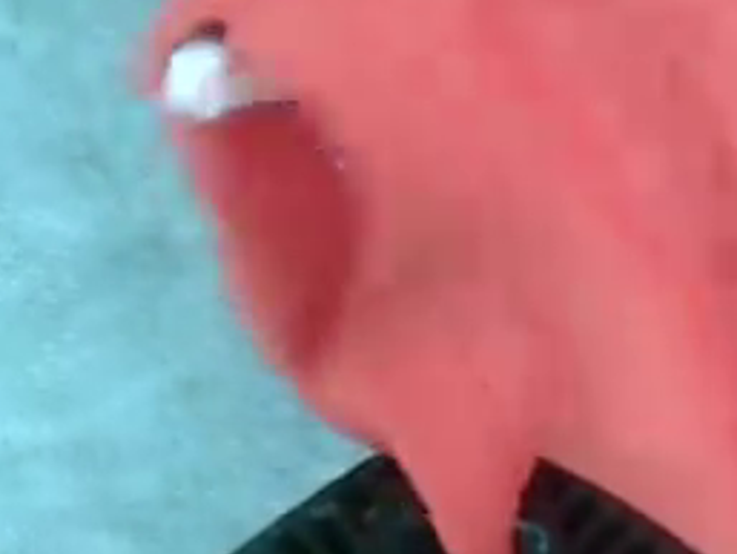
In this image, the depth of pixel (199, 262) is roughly 16 cm.
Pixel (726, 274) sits 14 cm from the camera.
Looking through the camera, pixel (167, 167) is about 15 cm away.
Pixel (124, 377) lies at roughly 17 cm from the camera.
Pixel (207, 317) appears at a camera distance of 16 cm.
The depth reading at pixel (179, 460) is 18 cm.
